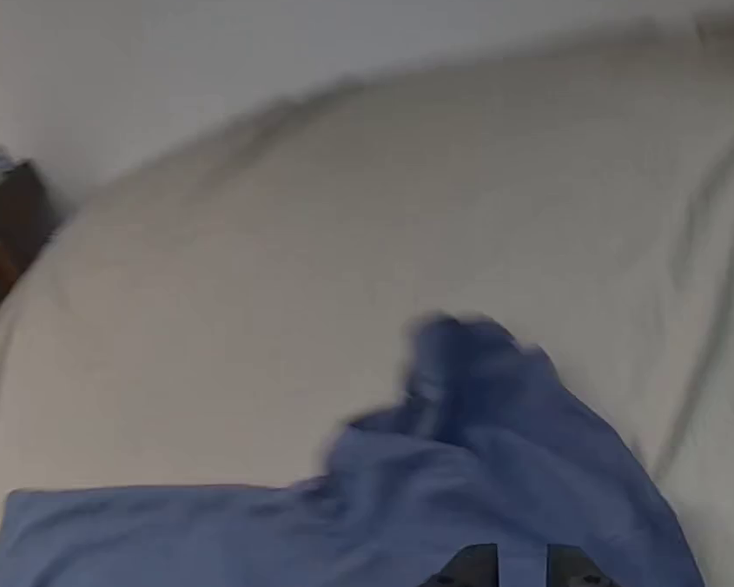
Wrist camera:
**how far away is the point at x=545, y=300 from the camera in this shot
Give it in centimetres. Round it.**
Roughly 35cm.

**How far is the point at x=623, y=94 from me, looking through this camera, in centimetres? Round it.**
Roughly 60cm.

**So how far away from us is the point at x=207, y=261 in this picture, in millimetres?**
Roughly 656mm.

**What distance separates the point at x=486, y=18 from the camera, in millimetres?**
Roughly 1008mm.

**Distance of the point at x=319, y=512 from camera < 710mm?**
Yes.

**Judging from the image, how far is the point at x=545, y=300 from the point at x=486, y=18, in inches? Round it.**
Roughly 36in.

